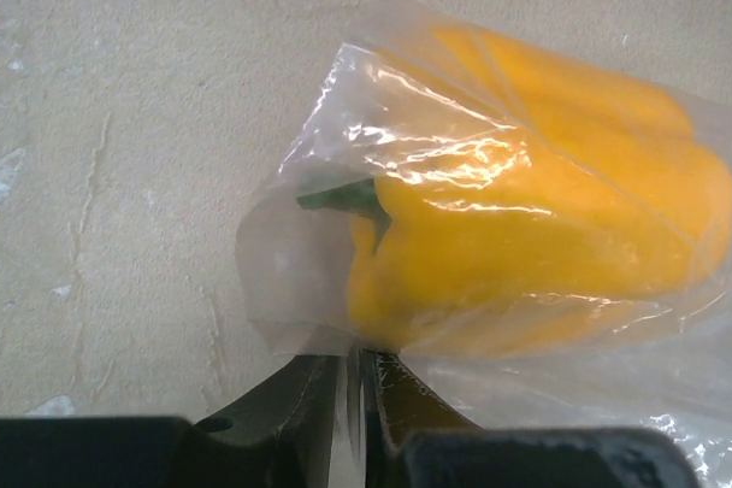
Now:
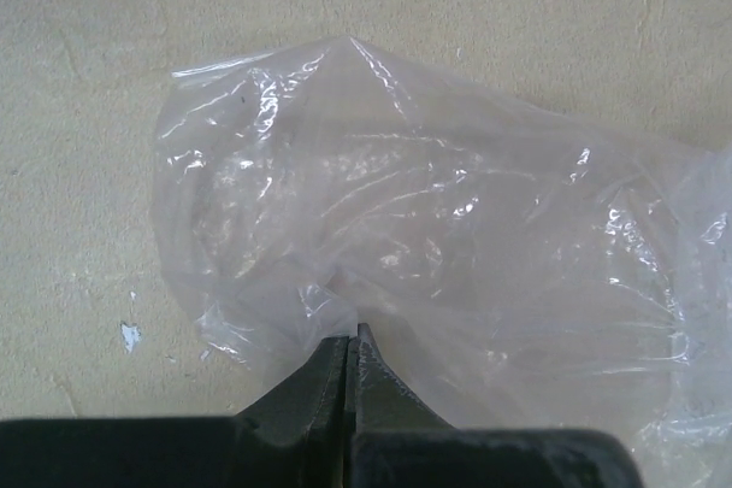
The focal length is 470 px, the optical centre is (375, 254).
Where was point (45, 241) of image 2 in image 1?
[217, 156]
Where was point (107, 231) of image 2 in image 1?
[276, 156]
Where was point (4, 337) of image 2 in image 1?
[165, 242]
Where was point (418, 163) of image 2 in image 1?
hidden
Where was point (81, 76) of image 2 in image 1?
[278, 1]
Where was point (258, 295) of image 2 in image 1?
hidden
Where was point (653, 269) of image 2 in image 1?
out of view
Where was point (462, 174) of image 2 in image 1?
hidden
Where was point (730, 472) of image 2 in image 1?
out of view
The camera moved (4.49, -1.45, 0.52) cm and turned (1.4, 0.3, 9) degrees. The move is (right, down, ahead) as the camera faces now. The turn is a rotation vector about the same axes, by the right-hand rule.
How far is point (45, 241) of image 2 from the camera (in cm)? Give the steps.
Match in image 1: (217, 156)
Lens distortion: small
Without the rotation = (217, 156) rotated by (-1.4, -0.3, -9) degrees = (202, 194)
Parallax in x = 202 - 45 = 157 px
Pixels from centre = 202 - 375 = -173 px
Depth = (focal length · move right - pixels from centre · move ahead) / parallax = (470 · 4.49 - (-173) · 0.52) / 157 = (2110.3 - (-89.96)) / 157 = 2200.26 / 157 = 14.0 cm
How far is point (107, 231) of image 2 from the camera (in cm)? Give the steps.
Match in image 1: (276, 156)
Lens distortion: small
Without the rotation = (276, 156) rotated by (-1.4, -0.3, -9) degrees = (261, 185)
Parallax in x = 261 - 107 = 154 px
Pixels from centre = 261 - 375 = -114 px
Depth = (focal length · move right - pixels from centre · move ahead) / parallax = (470 · 4.49 - (-114) · 0.52) / 154 = (2110.3 - (-59.28)) / 154 = 2169.58 / 154 = 14.1 cm
